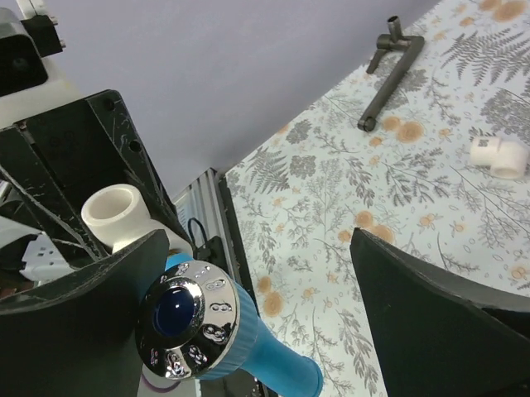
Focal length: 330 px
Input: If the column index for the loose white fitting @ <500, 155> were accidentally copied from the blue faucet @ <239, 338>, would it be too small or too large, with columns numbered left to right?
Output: too small
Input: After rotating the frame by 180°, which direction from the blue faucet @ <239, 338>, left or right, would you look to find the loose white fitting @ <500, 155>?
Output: left
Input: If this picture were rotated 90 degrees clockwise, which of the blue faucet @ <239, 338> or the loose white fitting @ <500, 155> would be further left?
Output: the blue faucet
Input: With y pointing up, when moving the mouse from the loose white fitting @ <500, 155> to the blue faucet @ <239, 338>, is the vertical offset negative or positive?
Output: negative
